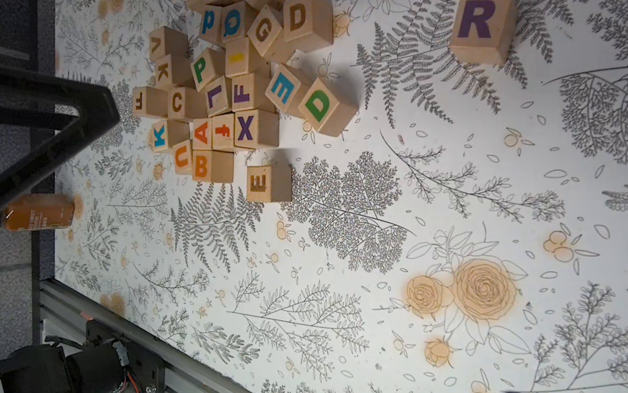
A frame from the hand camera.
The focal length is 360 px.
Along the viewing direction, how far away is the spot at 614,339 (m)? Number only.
0.199
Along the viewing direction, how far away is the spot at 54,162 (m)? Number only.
0.146
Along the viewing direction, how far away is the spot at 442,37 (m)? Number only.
0.253
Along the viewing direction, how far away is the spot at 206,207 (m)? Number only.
0.399
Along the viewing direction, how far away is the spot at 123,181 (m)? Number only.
0.501
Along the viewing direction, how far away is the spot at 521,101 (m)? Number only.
0.226
